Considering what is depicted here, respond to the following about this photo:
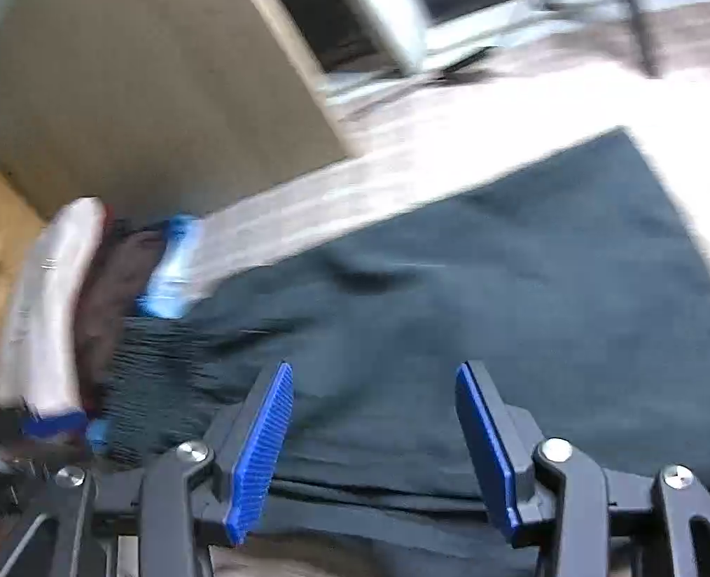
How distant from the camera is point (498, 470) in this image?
0.074 meters

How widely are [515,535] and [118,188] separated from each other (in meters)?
0.582

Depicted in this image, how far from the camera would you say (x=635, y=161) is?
0.224m

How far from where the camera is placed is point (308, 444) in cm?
25.4

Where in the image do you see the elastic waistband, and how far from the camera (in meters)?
[160,386], 0.322 meters

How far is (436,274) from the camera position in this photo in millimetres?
267

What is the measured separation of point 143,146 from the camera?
1.452 feet

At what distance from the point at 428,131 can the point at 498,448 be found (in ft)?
1.110

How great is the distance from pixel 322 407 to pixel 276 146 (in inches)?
10.86

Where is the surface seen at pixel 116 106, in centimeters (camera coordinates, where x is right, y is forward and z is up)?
(-27.3, 40.1, 20.0)

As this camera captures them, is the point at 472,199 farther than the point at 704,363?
Yes

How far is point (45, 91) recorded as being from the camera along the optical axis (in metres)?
0.383

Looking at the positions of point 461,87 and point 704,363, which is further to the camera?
point 461,87

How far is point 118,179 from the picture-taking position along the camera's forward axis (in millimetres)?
487

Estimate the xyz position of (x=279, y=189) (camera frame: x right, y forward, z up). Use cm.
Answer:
(-8.1, 44.7, 10.5)

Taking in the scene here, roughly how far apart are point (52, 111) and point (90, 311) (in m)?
0.266

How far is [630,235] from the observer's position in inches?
8.18

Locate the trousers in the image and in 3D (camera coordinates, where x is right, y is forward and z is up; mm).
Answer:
(511,316), at (87, 228, -16)
